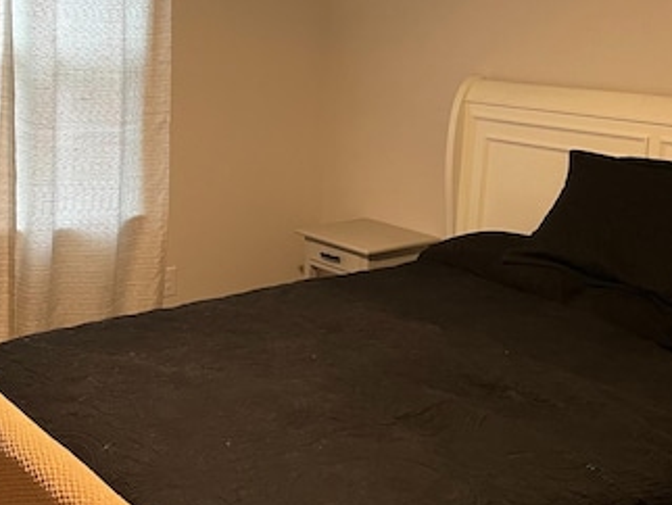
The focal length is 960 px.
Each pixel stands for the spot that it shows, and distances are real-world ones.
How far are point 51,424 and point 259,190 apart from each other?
2.18 m

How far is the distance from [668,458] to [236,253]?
233 cm

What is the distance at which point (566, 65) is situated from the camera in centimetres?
328

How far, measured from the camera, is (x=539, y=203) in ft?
10.8

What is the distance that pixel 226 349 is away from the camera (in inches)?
93.6

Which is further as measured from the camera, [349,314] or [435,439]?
[349,314]

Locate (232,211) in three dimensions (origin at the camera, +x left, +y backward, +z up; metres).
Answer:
(0.43, -3.97, 0.17)

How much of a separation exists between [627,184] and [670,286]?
345 mm

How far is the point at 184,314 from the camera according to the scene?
2.62 m

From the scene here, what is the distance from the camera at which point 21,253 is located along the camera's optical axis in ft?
10.9

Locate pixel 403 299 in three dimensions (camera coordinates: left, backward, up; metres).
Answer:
(-0.19, -2.87, -0.13)

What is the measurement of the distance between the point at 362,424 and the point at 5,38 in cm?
188

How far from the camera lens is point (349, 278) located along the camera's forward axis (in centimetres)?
305

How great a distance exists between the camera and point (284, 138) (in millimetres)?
4081

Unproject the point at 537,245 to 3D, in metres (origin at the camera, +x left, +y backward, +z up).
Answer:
(-0.60, -2.98, 0.03)

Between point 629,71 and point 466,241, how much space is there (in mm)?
745

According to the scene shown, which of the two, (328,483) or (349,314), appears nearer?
(328,483)

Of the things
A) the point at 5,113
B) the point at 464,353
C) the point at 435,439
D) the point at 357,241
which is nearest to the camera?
the point at 435,439

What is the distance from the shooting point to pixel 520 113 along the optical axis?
330cm

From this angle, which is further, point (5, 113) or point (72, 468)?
point (5, 113)

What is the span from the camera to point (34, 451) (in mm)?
1670

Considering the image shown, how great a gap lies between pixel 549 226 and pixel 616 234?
0.23m

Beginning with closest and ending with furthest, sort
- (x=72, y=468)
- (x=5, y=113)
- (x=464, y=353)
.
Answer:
(x=72, y=468) → (x=464, y=353) → (x=5, y=113)
